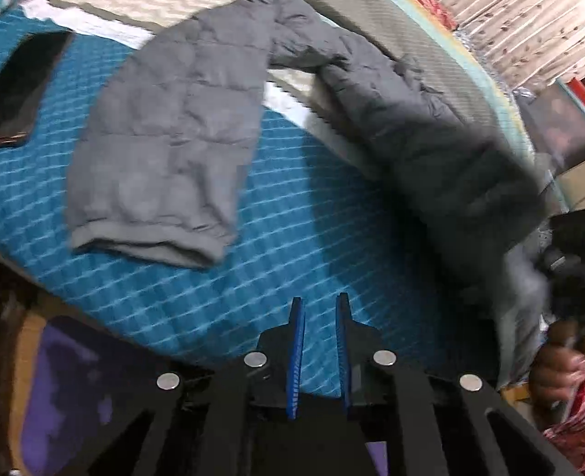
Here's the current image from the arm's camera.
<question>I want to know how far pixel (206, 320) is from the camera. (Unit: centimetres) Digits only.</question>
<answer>16.1</answer>
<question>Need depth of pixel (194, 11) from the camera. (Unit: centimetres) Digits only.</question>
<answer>27.0</answer>
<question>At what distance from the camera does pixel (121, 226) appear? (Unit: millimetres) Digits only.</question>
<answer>143</answer>
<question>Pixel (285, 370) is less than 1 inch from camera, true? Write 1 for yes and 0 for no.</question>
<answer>0</answer>
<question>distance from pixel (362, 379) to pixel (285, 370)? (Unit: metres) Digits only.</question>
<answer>0.022</answer>
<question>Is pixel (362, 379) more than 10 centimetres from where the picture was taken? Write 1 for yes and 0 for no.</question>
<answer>0</answer>
